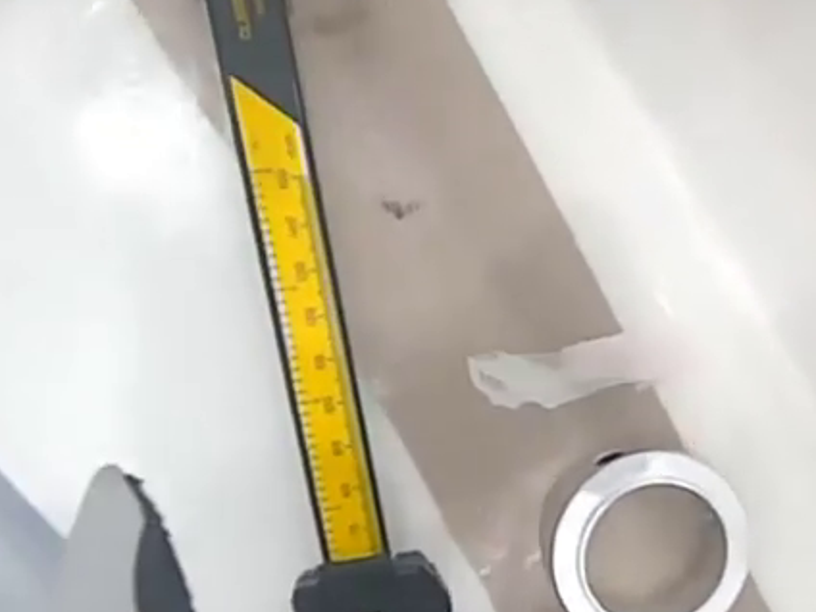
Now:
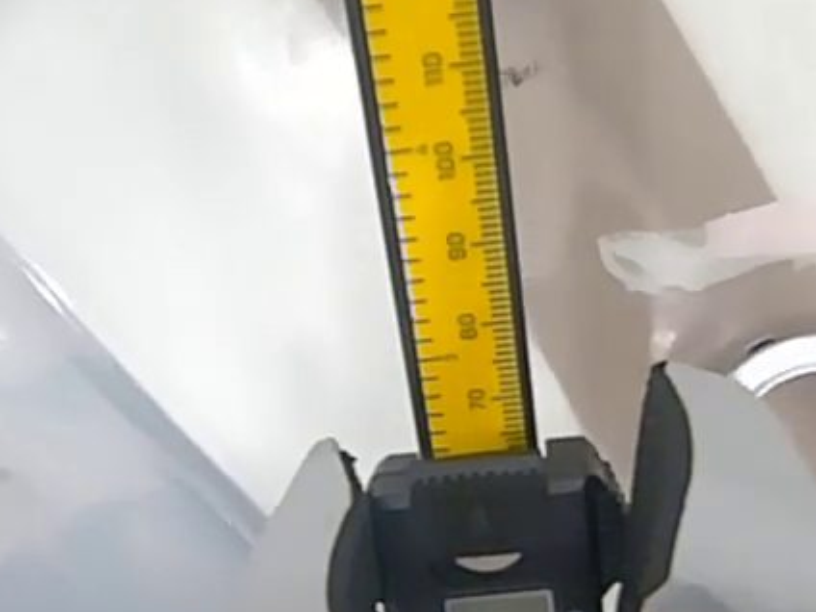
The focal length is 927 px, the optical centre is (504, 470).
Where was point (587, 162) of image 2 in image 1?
[457, 291]
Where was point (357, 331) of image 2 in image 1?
[234, 435]
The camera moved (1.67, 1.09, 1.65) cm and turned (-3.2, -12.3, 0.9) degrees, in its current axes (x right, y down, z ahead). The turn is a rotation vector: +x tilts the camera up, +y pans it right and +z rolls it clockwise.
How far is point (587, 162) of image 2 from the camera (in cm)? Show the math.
In image 1: (457, 291)
Lens distortion: small
Corrected for the turn = (457, 291) rotated by (3.2, 12.3, -0.9) degrees = (655, 233)
Parallax in y = 233 - 162 = 71 px
Pixels from centre = 233 - 470 = -237 px
Depth = (focal length * move down - pixels from centre * move ahead) / parallax = (927 * 1.09 - (-237) * 1.65) / 71 = (1010.43 - (-391.05)) / 71 = 1401.48 / 71 = 19.7 cm
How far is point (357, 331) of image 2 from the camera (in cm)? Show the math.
In image 1: (234, 435)
Lens distortion: small
Corrected for the turn = (234, 435) rotated by (3.2, 12.3, -0.9) degrees = (439, 388)
Parallax in x = 439 - 357 = 82 px
Pixels from centre = 439 - 504 = -65 px
Depth = (focal length * move right - pixels from centre * move ahead) / parallax = (927 * 1.67 - (-65) * 1.65) / 82 = (1548.09 - (-107.25)) / 82 = 1655.34 / 82 = 20.2 cm
